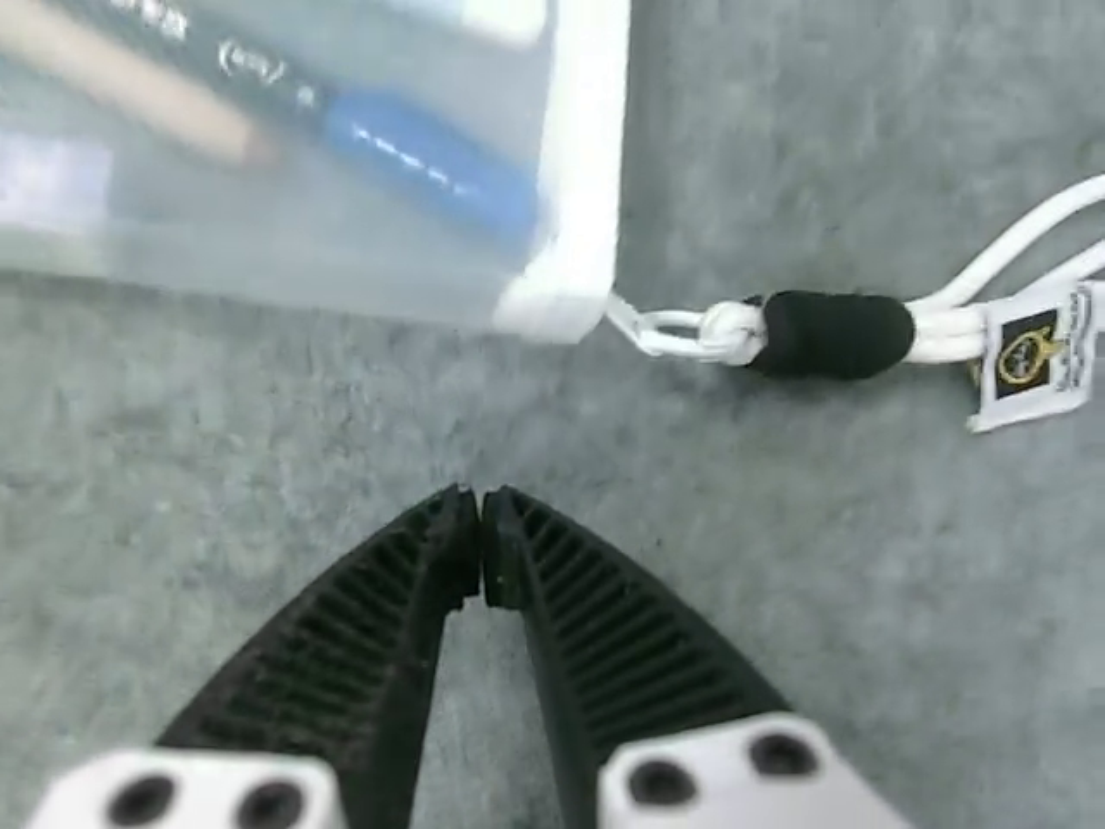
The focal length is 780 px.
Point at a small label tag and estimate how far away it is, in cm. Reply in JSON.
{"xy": [1041, 332], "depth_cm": 16.4}
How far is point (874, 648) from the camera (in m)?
0.153
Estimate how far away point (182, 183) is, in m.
0.143
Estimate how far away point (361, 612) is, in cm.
10.0
